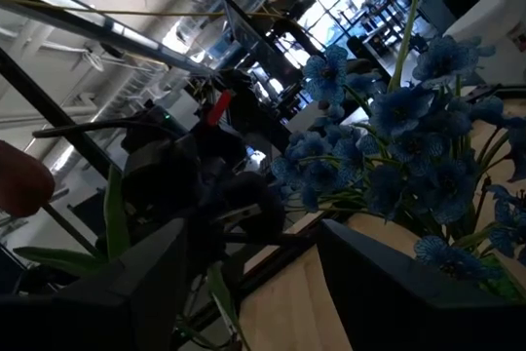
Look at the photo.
Question: If this photo were rotated 180 degrees, which side would the small blue blossom located at (455, 262) be on, left or right?
Answer: Left.

Question: If an object at the centre and the stem located at (352, 92) were listed from left to right, would the stem located at (352, 92) be listed after or before the centre object?
Answer: After.

Question: To approach the stem located at (352, 92) from its side facing away from the gripper, should you come in from the right or left, in the camera's view?
Answer: Right.

Question: To drag the small blue blossom located at (455, 262) toward the middle of the image, which side of it do you hold, left or right?
Answer: Left.

Question: If this image were a map with north pointing up, which of the stem located at (352, 92) or the small blue blossom located at (455, 262) would lie further north?
Answer: The stem.

